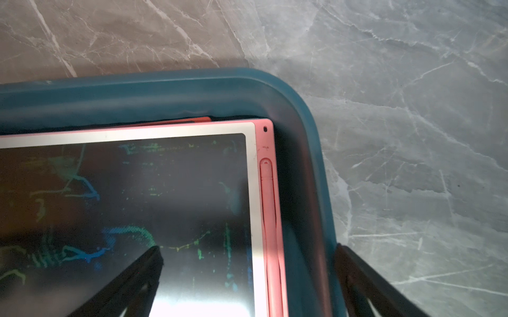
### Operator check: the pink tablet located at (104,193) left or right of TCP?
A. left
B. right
A

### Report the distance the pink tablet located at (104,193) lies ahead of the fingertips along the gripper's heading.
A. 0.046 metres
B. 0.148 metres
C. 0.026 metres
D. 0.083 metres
A

